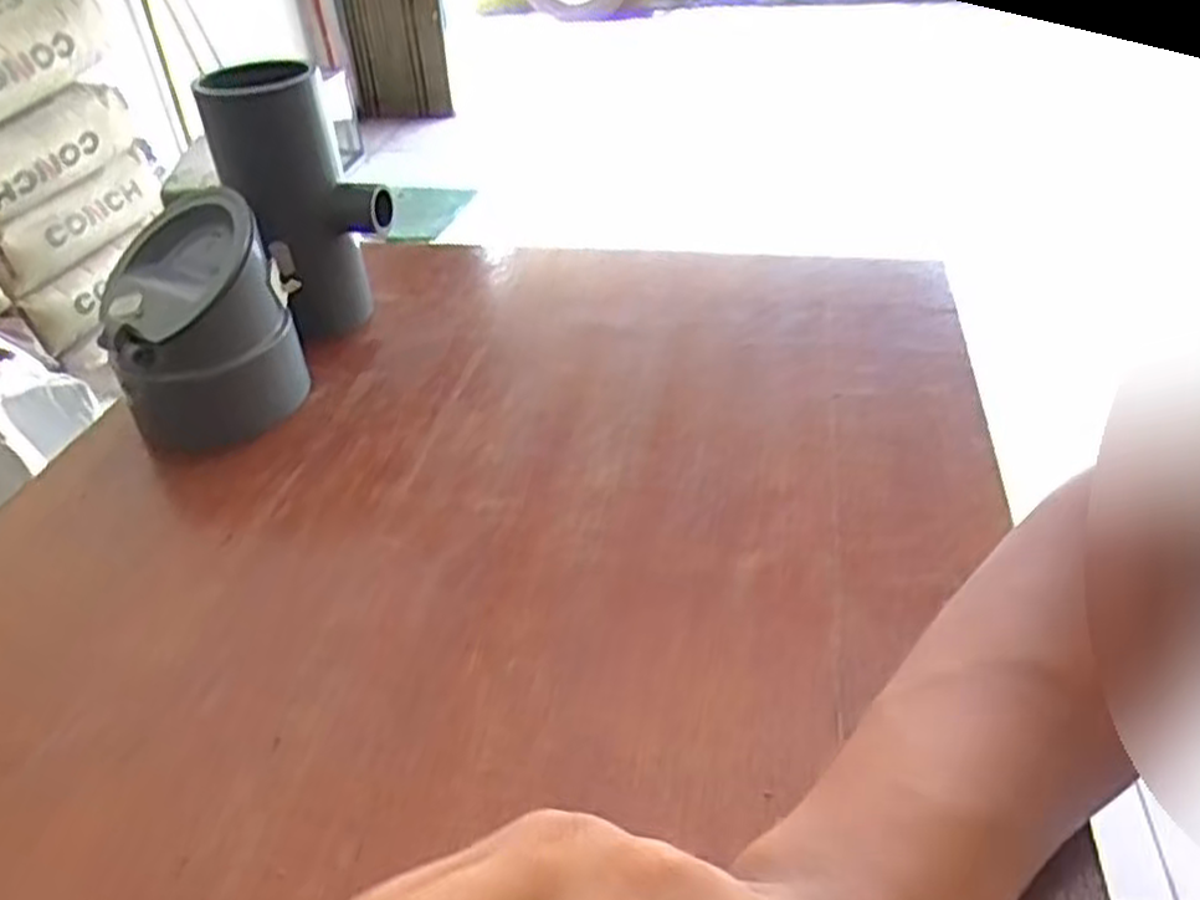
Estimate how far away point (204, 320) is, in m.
0.448
